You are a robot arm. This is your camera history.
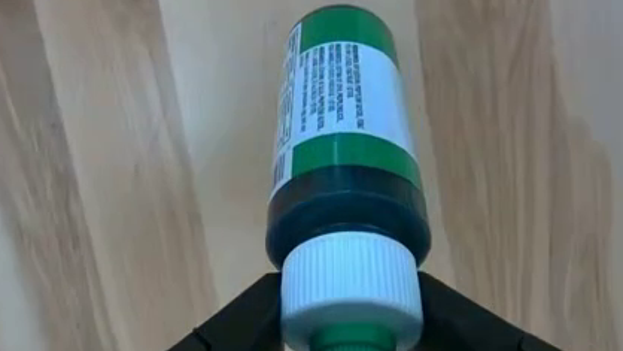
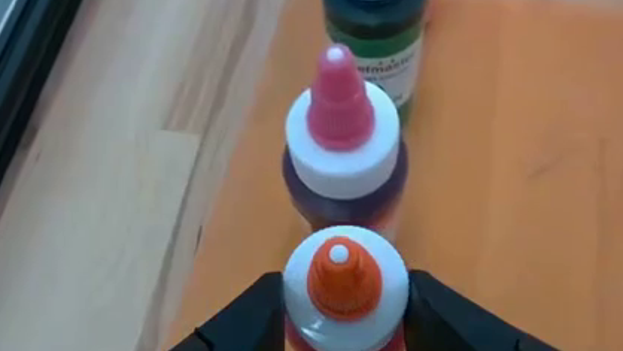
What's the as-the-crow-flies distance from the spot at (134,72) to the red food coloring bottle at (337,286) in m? 0.195 metres
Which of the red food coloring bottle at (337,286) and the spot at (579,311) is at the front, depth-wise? the red food coloring bottle at (337,286)
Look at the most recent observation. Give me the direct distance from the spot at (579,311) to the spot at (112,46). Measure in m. 0.247 metres
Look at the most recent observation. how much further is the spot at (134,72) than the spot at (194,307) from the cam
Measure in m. 0.050 metres
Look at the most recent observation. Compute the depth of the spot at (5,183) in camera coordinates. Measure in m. 0.228 metres
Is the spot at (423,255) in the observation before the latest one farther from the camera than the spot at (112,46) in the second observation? no
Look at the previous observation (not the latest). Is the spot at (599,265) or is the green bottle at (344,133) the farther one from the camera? the spot at (599,265)
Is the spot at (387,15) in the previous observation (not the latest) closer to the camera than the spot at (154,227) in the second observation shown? yes
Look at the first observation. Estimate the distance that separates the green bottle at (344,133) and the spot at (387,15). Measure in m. 0.088 metres
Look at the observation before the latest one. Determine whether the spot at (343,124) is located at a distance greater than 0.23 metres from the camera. no
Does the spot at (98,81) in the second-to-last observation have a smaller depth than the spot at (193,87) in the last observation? yes
